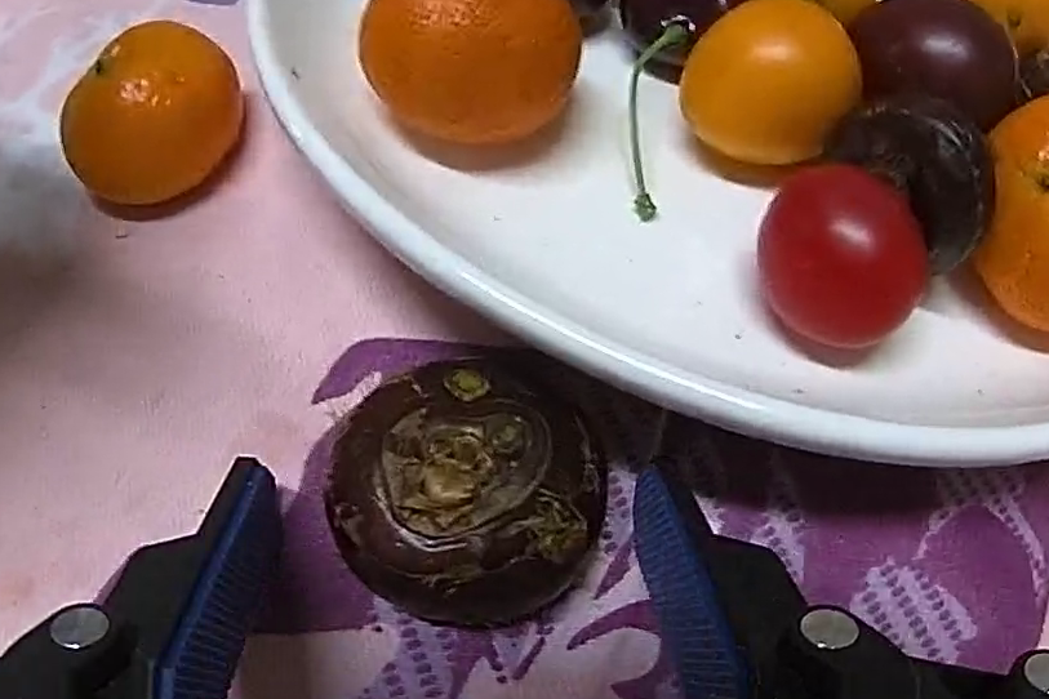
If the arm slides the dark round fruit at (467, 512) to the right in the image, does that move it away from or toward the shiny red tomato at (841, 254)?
toward
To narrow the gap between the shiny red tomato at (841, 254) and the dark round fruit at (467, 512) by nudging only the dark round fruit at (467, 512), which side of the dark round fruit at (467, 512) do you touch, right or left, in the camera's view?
left
